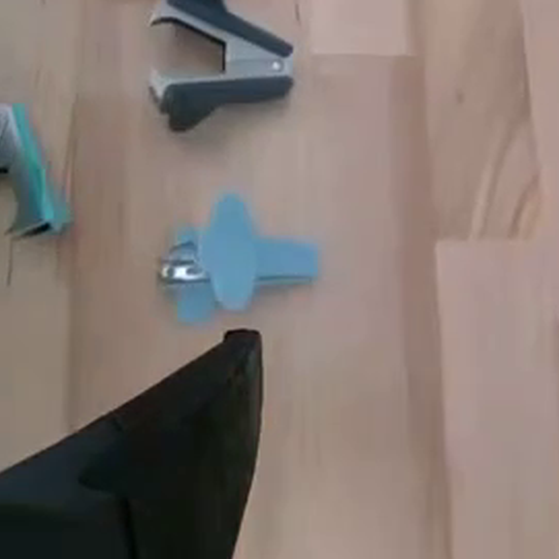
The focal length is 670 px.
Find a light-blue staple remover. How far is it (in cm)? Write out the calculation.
Position in the image: (223, 262)
Endpoints: (214, 209), (252, 296)
Span in the image = sqrt((252 - 214)**2 + (296 - 209)**2) = 95 px
Physical span ~ 3.0 cm
Distance from the camera = focal length * physical span / span in the image = 670 * 3.0 / 95 = 21.2 cm
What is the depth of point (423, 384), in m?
0.256
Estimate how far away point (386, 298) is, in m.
0.260
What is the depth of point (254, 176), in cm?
26.1
